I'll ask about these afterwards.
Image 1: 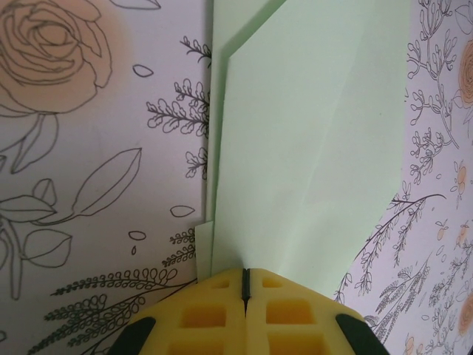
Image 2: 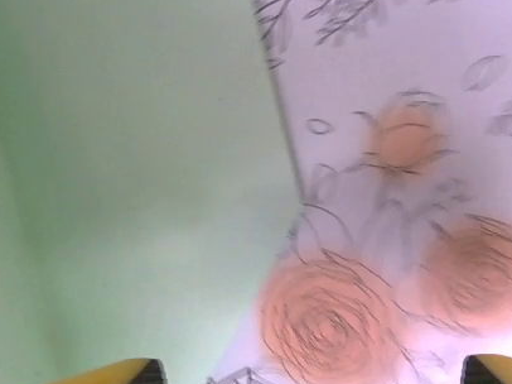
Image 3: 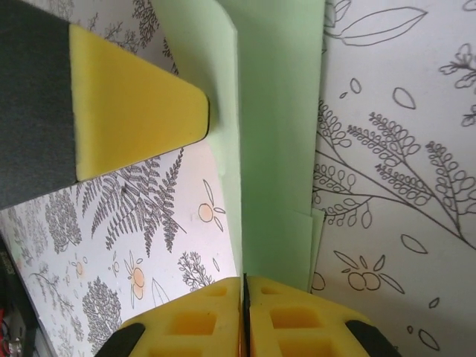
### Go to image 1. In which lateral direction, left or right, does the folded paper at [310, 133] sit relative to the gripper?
right

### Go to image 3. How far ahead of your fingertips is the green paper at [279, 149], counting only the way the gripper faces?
2.0 cm

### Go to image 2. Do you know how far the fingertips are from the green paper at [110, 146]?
9.1 cm

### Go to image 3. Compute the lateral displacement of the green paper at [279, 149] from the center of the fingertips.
1.2 cm to the right

